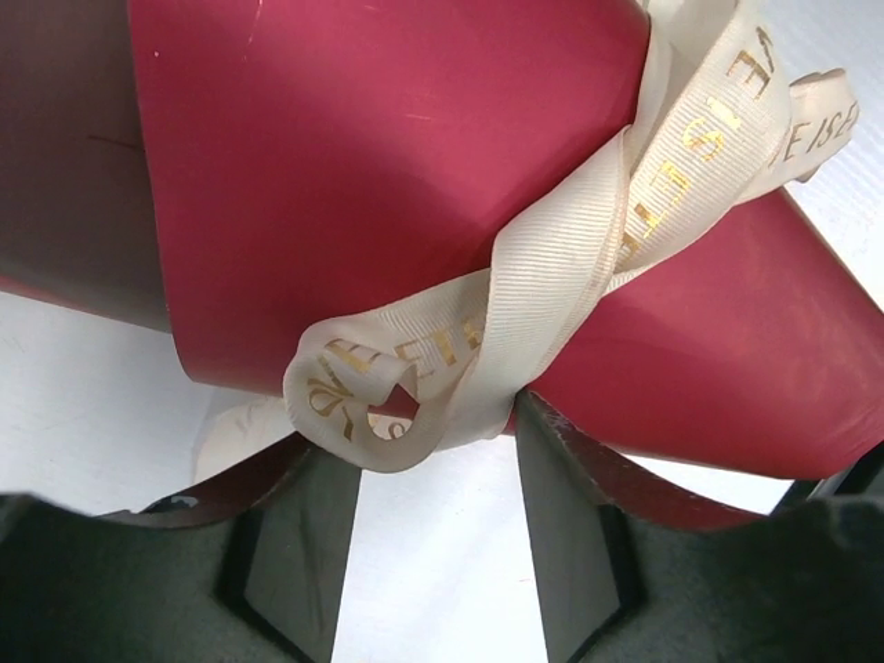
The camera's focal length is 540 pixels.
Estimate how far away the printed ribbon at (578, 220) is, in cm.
11.1
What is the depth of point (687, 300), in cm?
14.1
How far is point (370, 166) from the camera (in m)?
0.099
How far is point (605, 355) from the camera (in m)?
0.142
